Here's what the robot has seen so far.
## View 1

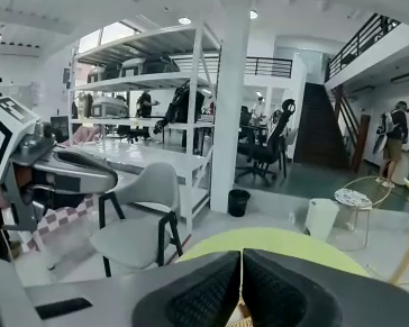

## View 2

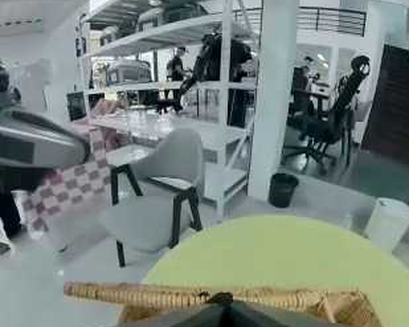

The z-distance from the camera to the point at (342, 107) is 1.6 metres.
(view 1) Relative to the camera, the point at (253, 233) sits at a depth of 0.6 metres.
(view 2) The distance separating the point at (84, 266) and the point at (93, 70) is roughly 5.6 metres.
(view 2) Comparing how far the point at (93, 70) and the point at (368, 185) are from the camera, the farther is the point at (93, 70).
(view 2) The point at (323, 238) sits 0.4 metres from the camera.
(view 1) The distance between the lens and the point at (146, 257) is 0.8 metres.
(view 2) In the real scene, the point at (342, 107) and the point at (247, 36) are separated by 1.1 metres, point to point.
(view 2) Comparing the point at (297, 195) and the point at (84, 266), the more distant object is the point at (297, 195).
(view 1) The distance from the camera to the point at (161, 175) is 1.1 metres.
